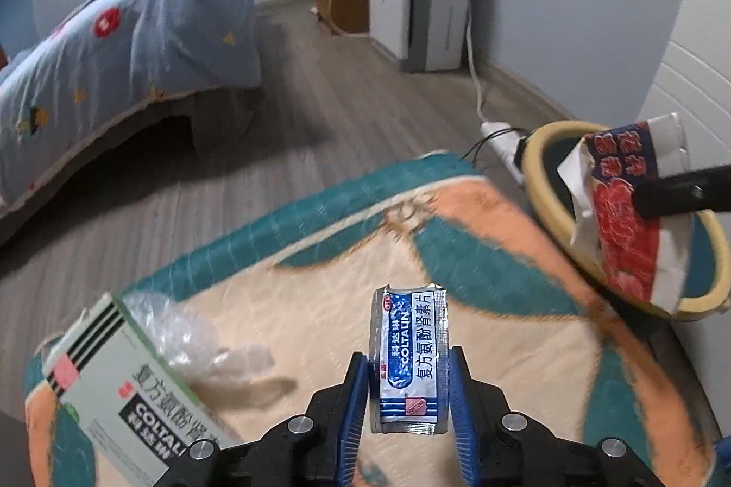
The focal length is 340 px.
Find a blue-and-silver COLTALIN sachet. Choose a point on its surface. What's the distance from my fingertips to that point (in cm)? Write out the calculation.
Where the fingertips would meet: pixel (409, 365), depth ≈ 13.1 cm
Blue-and-silver COLTALIN sachet: pixel (411, 321), depth ≈ 12.2 cm
Forward = object depth − fingertip depth = 12.2 − 13.1 = -0.9 cm
Right of the fingertips ≈ 0.1 cm
Down from the fingertips ≈ -1.9 cm
Straight-line distance = √(forward² + right² + down²) = √((-0.9)² + 0.1² + (-1.9)²) = 2.1 cm
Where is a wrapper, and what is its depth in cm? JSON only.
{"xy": [620, 223], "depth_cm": 14.7}
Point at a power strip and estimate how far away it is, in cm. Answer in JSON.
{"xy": [496, 134], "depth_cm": 69.4}
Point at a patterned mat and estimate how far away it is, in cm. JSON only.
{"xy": [518, 331], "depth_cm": 20.9}
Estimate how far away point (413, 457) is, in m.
0.17
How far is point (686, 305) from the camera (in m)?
0.20
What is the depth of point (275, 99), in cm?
86.4
